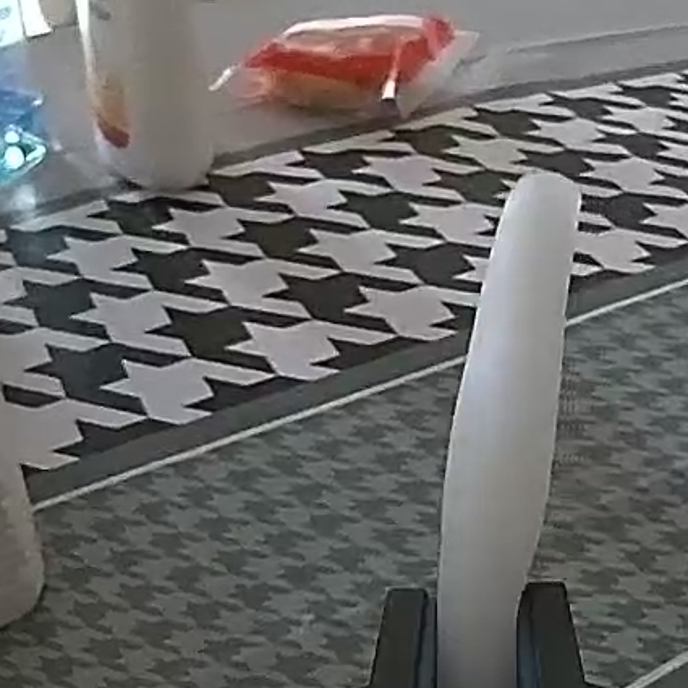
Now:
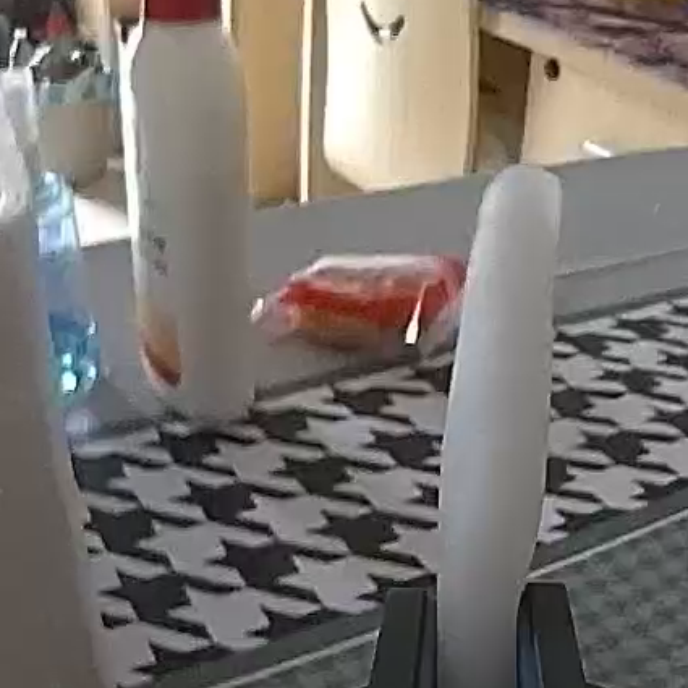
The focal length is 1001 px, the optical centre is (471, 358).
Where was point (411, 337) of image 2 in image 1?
[389, 93]
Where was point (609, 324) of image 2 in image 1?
[611, 90]
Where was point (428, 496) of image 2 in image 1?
[401, 262]
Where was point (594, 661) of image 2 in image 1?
[589, 434]
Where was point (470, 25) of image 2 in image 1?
out of view
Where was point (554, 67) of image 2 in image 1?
out of view
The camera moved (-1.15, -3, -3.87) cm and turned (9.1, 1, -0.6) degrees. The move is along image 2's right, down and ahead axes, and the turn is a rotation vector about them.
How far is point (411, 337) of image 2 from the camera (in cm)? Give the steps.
In image 1: (389, 93)
Lens distortion: too large to triangulate
Depth ≈ 39.9 cm
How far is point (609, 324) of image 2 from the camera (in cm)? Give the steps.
In image 1: (611, 90)
Lens distortion: too large to triangulate
Depth ≈ 45.6 cm
